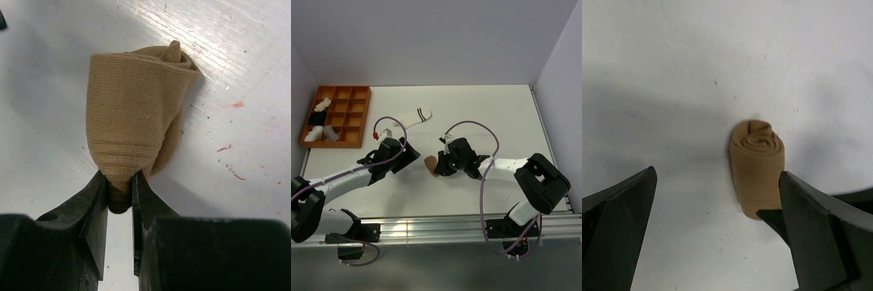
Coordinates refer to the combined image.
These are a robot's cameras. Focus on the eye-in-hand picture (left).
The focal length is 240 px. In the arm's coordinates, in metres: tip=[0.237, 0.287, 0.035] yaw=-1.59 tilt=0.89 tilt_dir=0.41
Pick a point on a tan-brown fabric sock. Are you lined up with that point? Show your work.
Tan-brown fabric sock: pixel (134, 115)
Spot straight below the gripper: (139, 166)
Error right in the picture ~ 0.018 m (measured parallel to the ground, though from here the point appears left of the landing spot)
Error up in the picture ~ 0.035 m
Picture right, in the arm's axes = (cos(yaw), sin(yaw)) = (cos(-1.59), sin(-1.59)) = (-0.019, -1.000)
Picture up, in the arm's axes = (-sin(yaw), cos(yaw)) = (1.000, -0.019)
Move = error right * picture right + error up * picture up = 0.018 * (-0.019, -1.000) + 0.035 * (1.000, -0.019) = (0.035, -0.019) m
New position = tip + move = (0.237, 0.287) + (0.035, -0.019) = (0.272, 0.268) m
Distance to move = sqrt(0.035**2 + (-0.019)**2) = 0.040 m
Lined up (within 0.02 m)? 0.040 >= 0.02, so no
